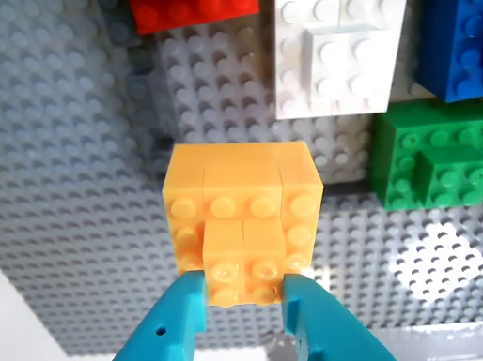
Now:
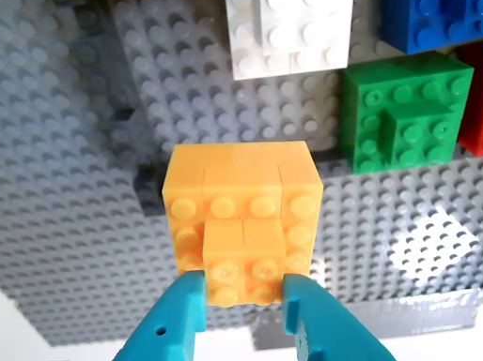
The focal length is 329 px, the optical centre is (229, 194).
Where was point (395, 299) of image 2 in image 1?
[413, 327]
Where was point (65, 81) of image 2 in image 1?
[108, 108]
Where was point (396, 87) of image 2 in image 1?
[432, 132]
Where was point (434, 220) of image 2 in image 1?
[457, 253]
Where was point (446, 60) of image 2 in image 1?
[482, 106]
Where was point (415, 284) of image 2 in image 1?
[434, 314]
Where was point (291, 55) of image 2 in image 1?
[334, 100]
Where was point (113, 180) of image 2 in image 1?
[144, 201]
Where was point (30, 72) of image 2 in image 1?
[75, 98]
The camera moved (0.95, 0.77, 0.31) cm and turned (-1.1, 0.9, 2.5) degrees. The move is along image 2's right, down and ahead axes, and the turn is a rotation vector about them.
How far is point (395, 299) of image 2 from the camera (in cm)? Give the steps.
Match in image 1: (413, 327)
Lens distortion: small
Corrected for the turn = (413, 327) rotated by (1.1, -0.9, -2.5) degrees = (410, 311)
Parallax in x = 410 - 395 = 15 px
Pixels from centre = 410 - 229 = 181 px
Depth = (focal length * move right - pixels from centre * move ahead) / parallax = (329 * 0.95 - 181 * 0.31) / 15 = (312.55 - 56.11) / 15 = 256.44 / 15 = 17.1 cm
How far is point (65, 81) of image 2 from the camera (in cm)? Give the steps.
Match in image 1: (108, 108)
Lens distortion: small
Corrected for the turn = (108, 108) rotated by (1.1, -0.9, -2.5) degrees = (98, 106)
Parallax in x = 98 - 65 = 33 px
Pixels from centre = 98 - 229 = -131 px
Depth = (focal length * move right - pixels from centre * move ahead) / parallax = (329 * 0.95 - (-131) * 0.31) / 33 = (312.55 - (-40.61)) / 33 = 353.16 / 33 = 10.7 cm
